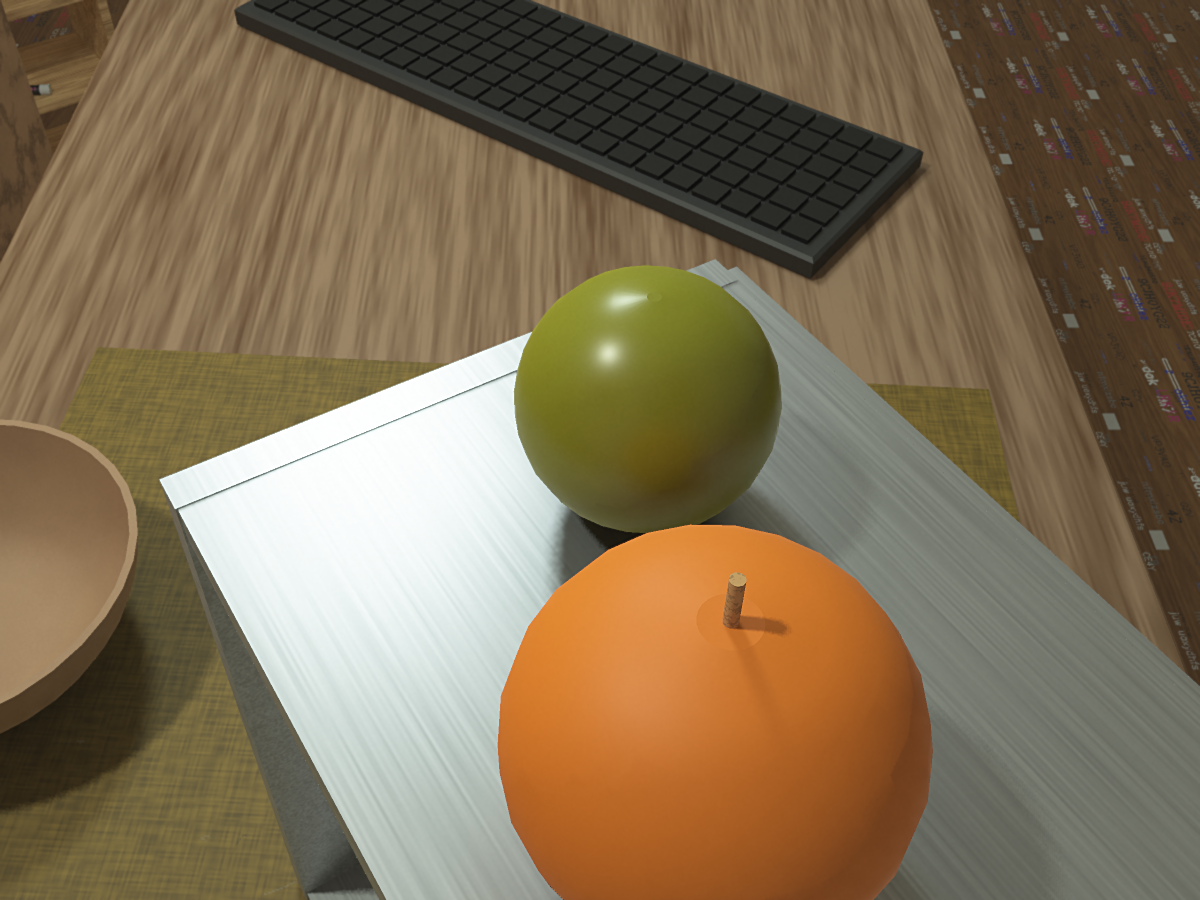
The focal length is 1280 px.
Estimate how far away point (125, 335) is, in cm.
63.5
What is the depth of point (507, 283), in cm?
66.9
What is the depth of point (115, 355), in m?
0.623
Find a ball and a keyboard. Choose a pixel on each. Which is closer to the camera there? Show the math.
Ball: at (647, 399), depth ≈ 24.3 cm
Keyboard: at (614, 115), depth ≈ 75.4 cm
Compare the depths: 24.3 < 75.4
Closer to the camera: ball
